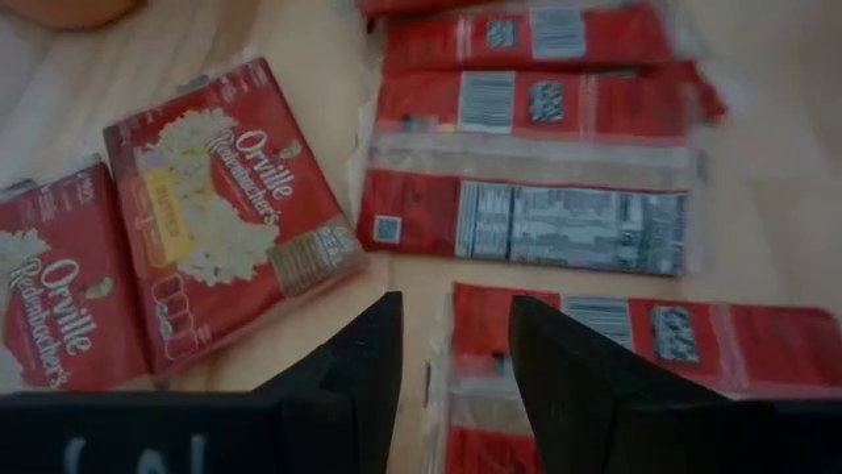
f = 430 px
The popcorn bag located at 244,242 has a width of 0.101 meters.
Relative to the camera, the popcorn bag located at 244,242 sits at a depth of 0.209 meters.
